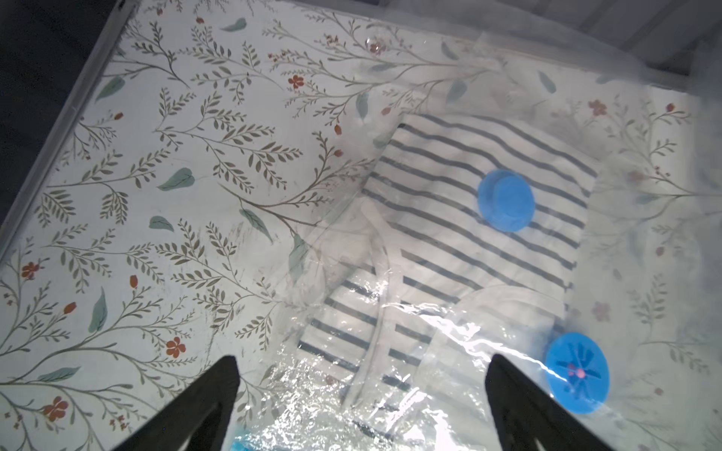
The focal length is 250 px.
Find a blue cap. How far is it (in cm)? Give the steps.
Position in the image: (507, 205)
Endpoints: (506, 170), (506, 231)
Apparent size = 231 - 170 = 61 px
Physical size ≈ 5.4 cm
Depth = focal length * physical size / apparent size = 250 * 5.4 / 61 = 22.1 cm
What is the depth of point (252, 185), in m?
0.234
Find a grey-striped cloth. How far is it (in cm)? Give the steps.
Position in the image: (372, 332)
Endpoints: (378, 251), (553, 323)
Apparent size = sqrt((553 - 378)^2 + (323 - 251)^2) = 189 px
Physical size ≈ 15.7 cm
Depth = focal length * physical size / apparent size = 250 * 15.7 / 189 = 20.8 cm
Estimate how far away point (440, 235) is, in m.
0.229
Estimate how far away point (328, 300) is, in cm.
21.4
